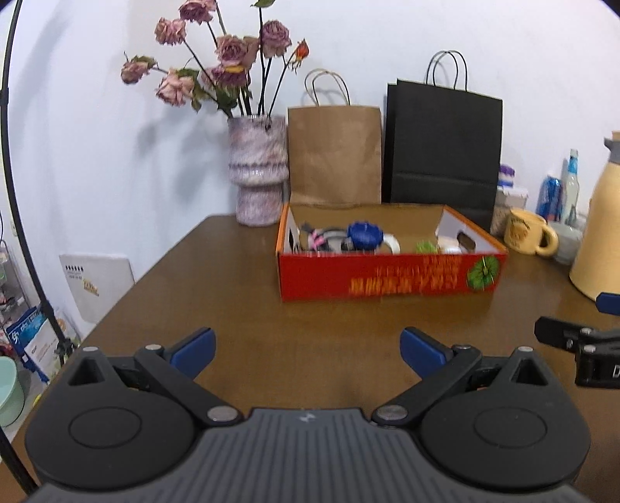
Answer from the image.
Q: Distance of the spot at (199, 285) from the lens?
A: 0.400 meters
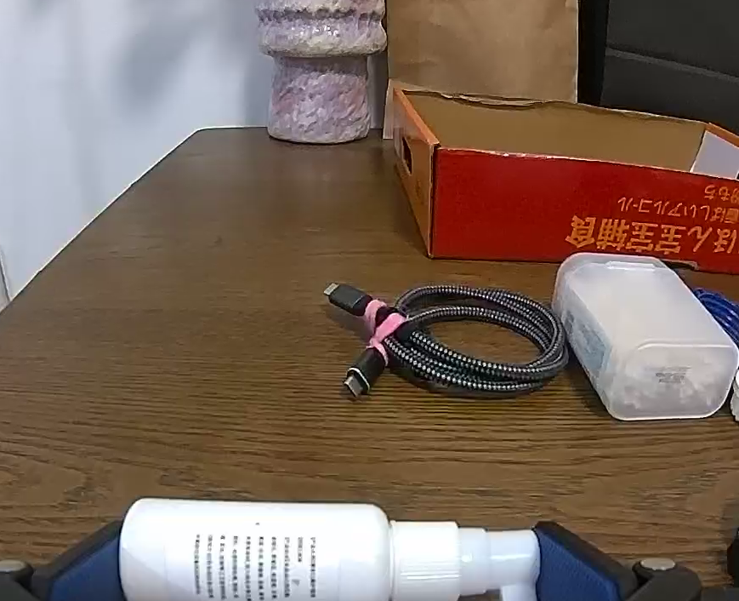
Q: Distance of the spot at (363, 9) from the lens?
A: 0.573 meters
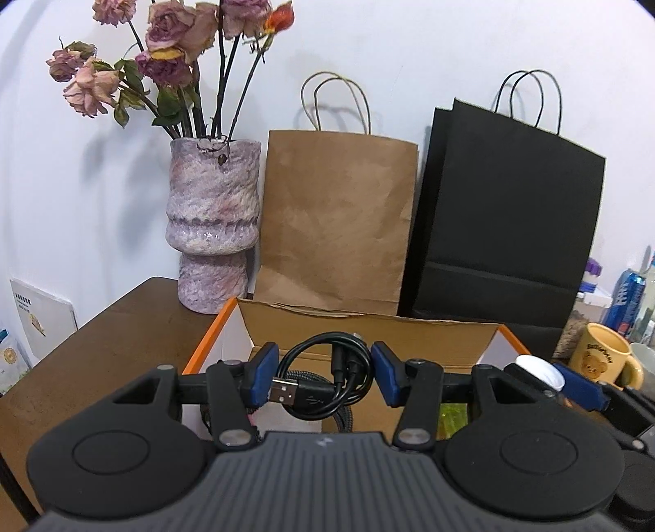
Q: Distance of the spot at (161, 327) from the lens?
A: 0.356 meters
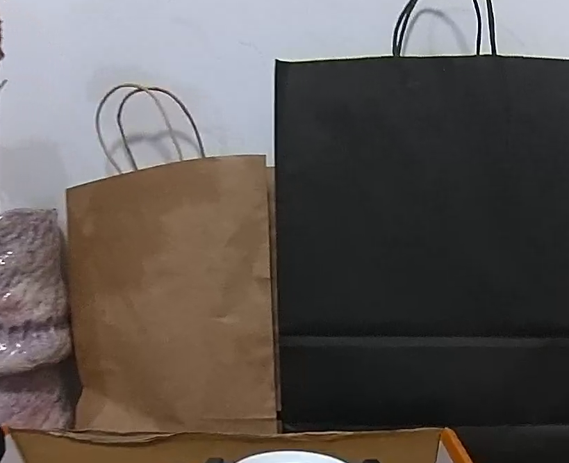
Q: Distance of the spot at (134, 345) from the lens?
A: 0.422 meters
